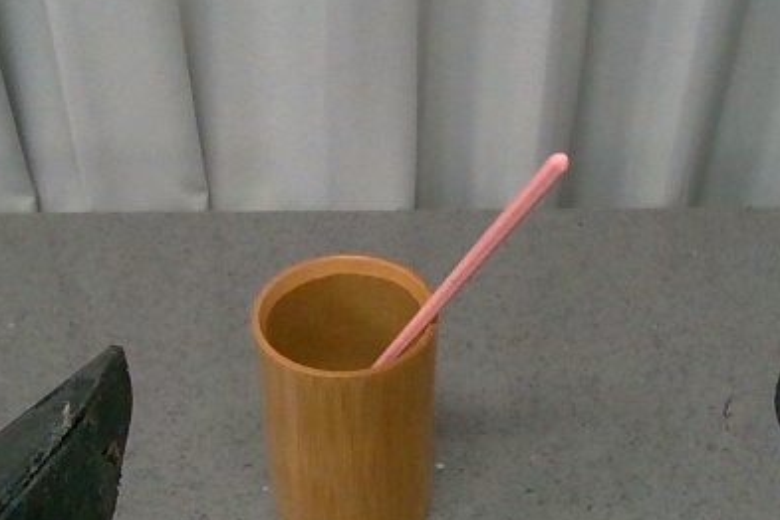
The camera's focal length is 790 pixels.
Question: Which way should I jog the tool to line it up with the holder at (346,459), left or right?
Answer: left

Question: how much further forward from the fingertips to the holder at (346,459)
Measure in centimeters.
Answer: about 15.8cm

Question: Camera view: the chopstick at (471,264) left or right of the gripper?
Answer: right

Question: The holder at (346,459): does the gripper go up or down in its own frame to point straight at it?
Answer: down

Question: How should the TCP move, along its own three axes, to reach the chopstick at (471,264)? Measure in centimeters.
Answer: 3.1cm to the right, then 11.3cm down, then 18.2cm forward

